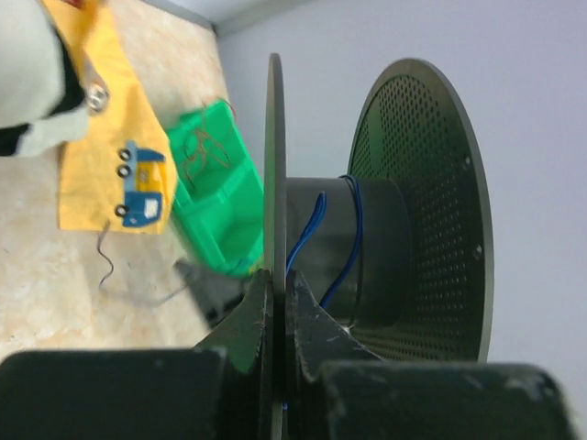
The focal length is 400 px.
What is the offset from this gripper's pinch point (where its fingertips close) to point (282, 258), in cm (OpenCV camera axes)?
(0.1, -0.8, -3.2)

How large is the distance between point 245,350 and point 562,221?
2.630 ft

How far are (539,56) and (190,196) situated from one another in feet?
2.079

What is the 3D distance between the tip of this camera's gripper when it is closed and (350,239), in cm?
4.1

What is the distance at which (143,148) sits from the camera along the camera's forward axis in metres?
0.524

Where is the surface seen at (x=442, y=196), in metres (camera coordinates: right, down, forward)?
(0.056, -0.009, 0.152)

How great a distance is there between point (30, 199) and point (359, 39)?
0.648 m

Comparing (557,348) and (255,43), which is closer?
(557,348)

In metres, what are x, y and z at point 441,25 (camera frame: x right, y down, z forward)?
(0.270, -0.356, 0.728)

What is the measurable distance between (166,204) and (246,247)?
18.9 cm

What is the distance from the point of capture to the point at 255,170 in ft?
2.360

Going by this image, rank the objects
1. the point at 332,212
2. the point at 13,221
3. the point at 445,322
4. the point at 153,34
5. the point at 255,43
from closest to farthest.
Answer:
the point at 445,322 < the point at 332,212 < the point at 13,221 < the point at 153,34 < the point at 255,43

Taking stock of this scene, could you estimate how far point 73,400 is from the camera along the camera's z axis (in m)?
0.030

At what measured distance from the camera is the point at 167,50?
67.6 centimetres

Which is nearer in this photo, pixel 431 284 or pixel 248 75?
pixel 431 284

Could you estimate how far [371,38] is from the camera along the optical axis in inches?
30.63

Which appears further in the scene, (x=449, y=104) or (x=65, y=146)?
(x=65, y=146)

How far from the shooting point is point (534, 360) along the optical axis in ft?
2.545

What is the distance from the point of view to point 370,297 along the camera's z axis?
0.585 ft

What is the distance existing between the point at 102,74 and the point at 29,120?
201mm

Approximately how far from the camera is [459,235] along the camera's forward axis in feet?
0.460

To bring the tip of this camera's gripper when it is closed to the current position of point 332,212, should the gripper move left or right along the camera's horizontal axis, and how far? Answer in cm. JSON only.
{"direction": "right", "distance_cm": 2.2}

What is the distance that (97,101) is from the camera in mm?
490

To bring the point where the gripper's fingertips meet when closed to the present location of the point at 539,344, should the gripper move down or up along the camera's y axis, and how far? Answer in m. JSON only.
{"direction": "down", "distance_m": 0.218}

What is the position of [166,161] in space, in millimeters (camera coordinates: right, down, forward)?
(-174, -80, 537)

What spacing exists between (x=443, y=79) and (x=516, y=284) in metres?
0.727

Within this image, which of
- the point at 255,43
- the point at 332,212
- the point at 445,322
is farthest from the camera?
the point at 255,43
